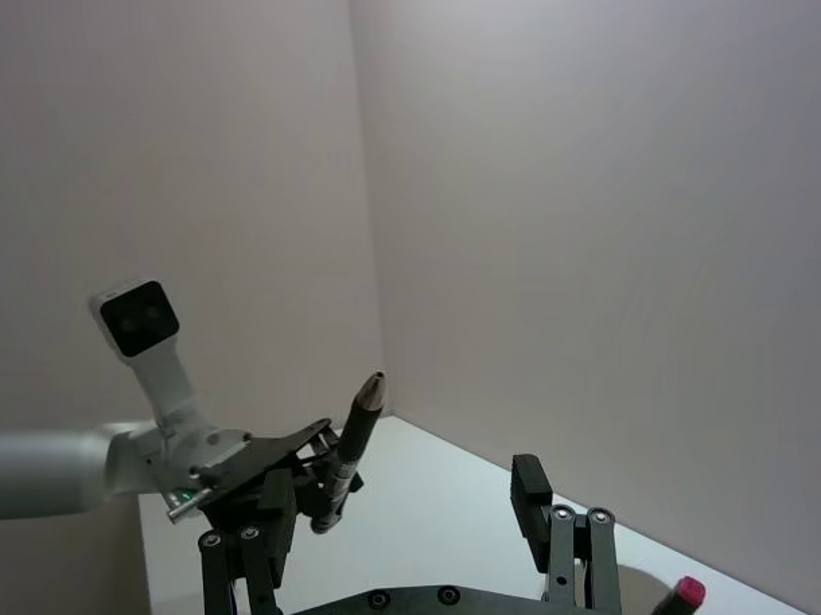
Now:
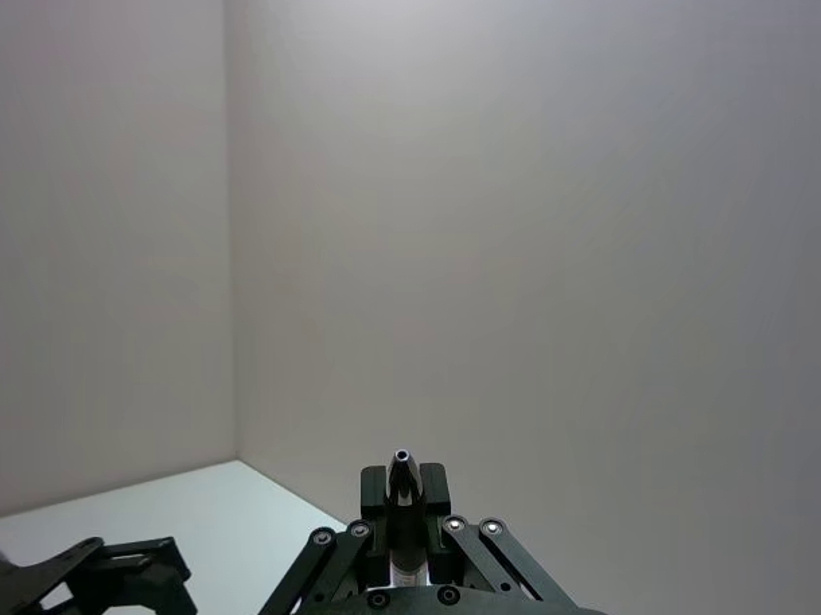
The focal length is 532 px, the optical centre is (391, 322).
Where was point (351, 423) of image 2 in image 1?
[492, 370]
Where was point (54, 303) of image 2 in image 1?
[235, 285]
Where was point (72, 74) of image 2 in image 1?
[233, 92]
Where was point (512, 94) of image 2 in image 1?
[624, 42]
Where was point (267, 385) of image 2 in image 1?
[412, 344]
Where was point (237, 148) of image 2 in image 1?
[368, 133]
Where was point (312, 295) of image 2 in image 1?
[448, 257]
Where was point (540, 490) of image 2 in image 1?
[677, 413]
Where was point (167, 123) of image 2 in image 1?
[309, 120]
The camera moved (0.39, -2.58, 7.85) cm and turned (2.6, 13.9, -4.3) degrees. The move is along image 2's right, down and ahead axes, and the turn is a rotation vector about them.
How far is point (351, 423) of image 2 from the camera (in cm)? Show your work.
Match in image 1: (492, 370)
Lens distortion: small
With the camera's turn undone = (492, 370) rotated by (-2.6, -13.9, 4.3) degrees = (357, 396)
Shift in y = 396 - 423 = -27 px
Pixels from centre = 396 - 322 = 74 px
Depth = (focal length × move down - pixels from centre × move ahead) / shift = (532 × (-2.58) - 74 × 7.85) / (-27) = (-1372.56 - 580.9) / (-27) = -1953.46 / (-27) = 72.4 cm
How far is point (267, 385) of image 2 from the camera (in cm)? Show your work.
Match in image 1: (412, 344)
Lens distortion: small
With the camera's turn undone = (412, 344) rotated by (-2.6, -13.9, 4.3) degrees = (279, 366)
Shift in y = 366 - 385 = -19 px
Pixels from centre = 366 - 322 = 44 px
Depth = (focal length × move down - pixels from centre × move ahead) / shift = (532 × (-2.58) - 44 × 7.85) / (-19) = (-1372.56 - 345.4) / (-19) = -1717.96 / (-19) = 90.4 cm
